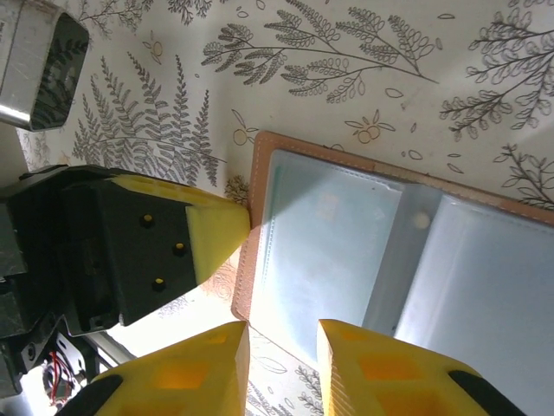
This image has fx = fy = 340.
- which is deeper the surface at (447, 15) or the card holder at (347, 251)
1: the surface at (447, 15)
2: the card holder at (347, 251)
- 2: the card holder at (347, 251)
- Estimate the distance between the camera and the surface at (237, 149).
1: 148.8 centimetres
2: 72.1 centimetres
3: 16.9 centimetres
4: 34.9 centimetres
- 3: 16.9 centimetres
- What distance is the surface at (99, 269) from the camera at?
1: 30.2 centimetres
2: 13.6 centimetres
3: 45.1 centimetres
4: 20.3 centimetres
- 2: 13.6 centimetres
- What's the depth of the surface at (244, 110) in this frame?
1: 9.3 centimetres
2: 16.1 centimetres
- 2: 16.1 centimetres
